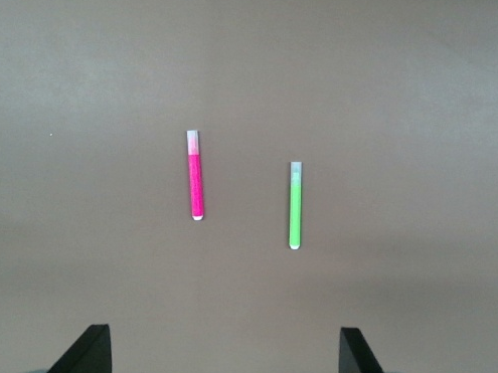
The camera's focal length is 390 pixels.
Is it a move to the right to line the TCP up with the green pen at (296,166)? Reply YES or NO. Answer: YES
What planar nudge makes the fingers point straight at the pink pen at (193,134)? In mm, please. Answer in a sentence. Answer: The in-plane displacement between the gripper axis and the pink pen at (193,134) amounts to 75 millimeters to the left and 102 millimeters up.
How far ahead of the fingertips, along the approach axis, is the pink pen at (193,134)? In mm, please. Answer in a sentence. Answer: In the pointing direction, the distance still to close between the jaws and the pink pen at (193,134) is 422 millimeters.
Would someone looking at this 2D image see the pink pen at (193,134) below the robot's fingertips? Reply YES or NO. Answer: NO.
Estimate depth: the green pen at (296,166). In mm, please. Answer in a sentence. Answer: The picture puts the green pen at (296,166) at a depth of 579 millimeters.
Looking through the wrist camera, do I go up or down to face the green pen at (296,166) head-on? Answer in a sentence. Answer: Seen from the hand camera, aiming at the green pen at (296,166) calls for a shift up.
